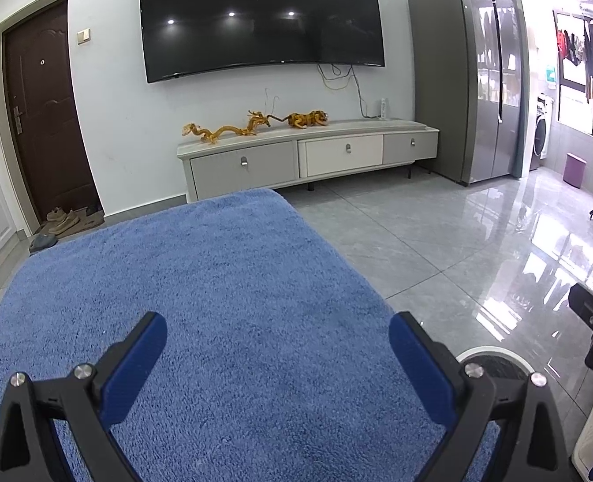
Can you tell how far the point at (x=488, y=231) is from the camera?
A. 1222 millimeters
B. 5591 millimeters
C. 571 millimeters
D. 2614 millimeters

A.

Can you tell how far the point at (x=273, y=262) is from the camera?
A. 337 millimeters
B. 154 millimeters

A.

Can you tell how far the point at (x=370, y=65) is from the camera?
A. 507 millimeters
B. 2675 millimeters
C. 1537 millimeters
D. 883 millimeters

C.

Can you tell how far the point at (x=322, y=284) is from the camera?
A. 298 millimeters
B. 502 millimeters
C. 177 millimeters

A.

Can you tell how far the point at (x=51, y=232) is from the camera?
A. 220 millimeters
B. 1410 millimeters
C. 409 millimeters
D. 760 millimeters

B.

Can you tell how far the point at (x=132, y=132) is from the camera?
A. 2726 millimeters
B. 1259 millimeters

B.

